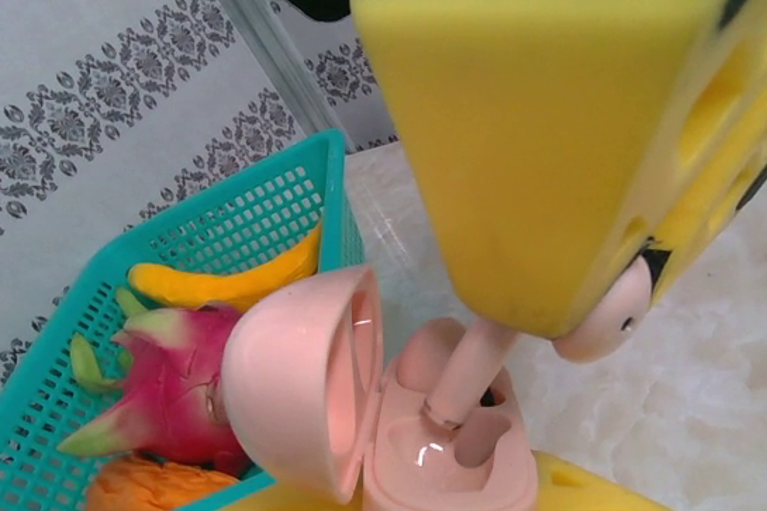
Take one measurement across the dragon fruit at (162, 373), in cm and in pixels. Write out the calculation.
Physical size ≈ 8.7 cm
Edges: (153, 453), (171, 308)
Size in the image = sqrt((171 - 153)^2 + (453 - 308)^2) = 146 px
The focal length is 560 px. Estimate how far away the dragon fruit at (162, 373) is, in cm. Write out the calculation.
Distance = focal length * physical size / size in the image = 560 * 8.7 / 146 = 33.4 cm
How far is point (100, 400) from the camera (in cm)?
41.3
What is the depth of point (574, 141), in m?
0.049
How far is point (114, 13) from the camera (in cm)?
54.4
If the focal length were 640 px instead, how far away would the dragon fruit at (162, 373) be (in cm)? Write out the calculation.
Distance = focal length * physical size / size in the image = 640 * 8.7 / 146 = 38.1 cm
